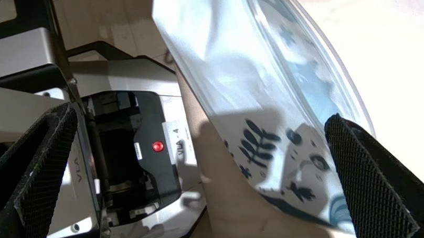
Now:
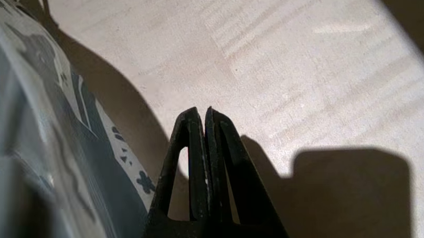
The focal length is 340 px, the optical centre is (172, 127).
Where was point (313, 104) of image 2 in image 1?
[411, 165]
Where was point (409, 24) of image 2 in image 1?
out of view
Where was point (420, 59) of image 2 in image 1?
out of view
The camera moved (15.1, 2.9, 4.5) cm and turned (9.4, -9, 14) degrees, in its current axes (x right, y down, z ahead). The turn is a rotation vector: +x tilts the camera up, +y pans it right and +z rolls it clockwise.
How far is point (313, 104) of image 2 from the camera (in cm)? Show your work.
Same point in image 1: (411, 165)
Lens distortion: small
Without the rotation = (411, 165) rotated by (-9.4, 9, -14) degrees = (517, 155)
Disparity in x = 517 - 313 = 204 px
Pixels from centre = 517 - 172 = 345 px
Depth = (focal length × move right - pixels from centre × move ahead) / disparity = (340 × 15.1 - 345 × 4.5) / 204 = (5134 - 1552.5) / 204 = 3581.5 / 204 = 17.6 cm
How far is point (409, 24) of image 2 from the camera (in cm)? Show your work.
Same point in image 1: out of view, so can't triangulate
Estimated depth ≈ 15.9 cm
